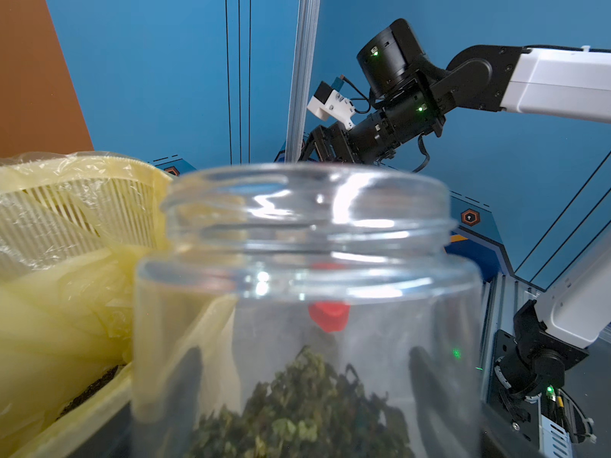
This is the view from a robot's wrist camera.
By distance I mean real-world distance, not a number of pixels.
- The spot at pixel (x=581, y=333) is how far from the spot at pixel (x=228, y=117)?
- 79.3 centimetres
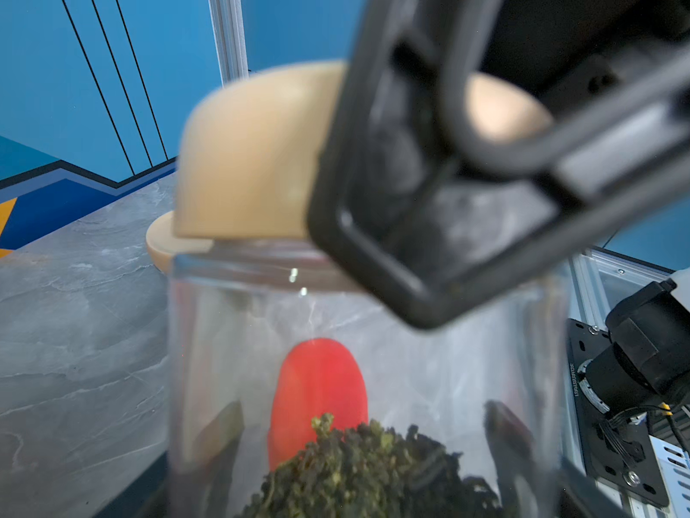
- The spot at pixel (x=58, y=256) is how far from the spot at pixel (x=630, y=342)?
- 69.6 centimetres
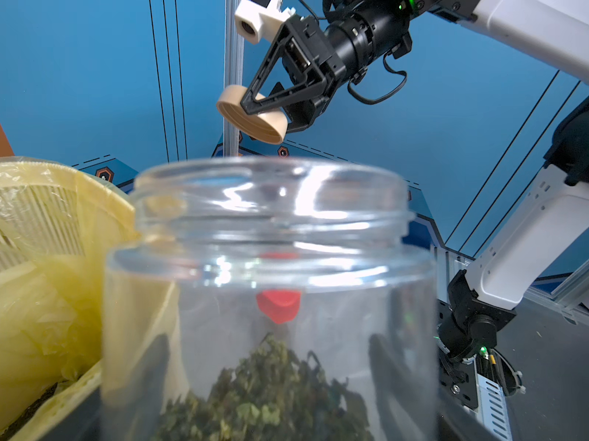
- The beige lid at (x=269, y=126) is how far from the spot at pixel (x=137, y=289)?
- 24.1 centimetres
